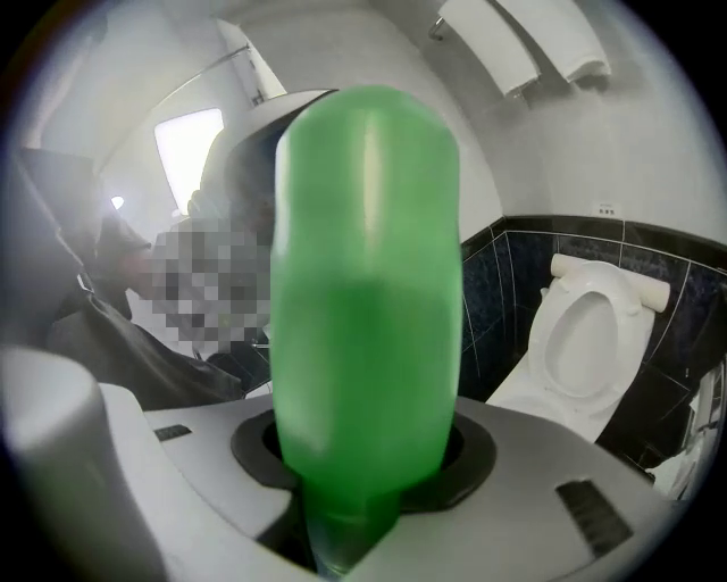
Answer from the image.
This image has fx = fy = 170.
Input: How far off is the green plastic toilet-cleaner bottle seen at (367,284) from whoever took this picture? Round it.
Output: about 5 cm
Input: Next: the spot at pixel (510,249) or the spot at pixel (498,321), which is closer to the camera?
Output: the spot at pixel (510,249)
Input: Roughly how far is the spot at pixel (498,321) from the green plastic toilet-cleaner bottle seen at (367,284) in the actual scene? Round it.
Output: about 98 cm
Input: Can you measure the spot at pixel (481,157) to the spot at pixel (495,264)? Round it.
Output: about 44 cm
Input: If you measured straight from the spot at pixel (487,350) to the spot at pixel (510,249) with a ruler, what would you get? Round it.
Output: about 54 cm
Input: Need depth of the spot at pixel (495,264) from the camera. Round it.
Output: about 63 cm
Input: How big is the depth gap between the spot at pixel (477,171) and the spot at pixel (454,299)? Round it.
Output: about 43 cm
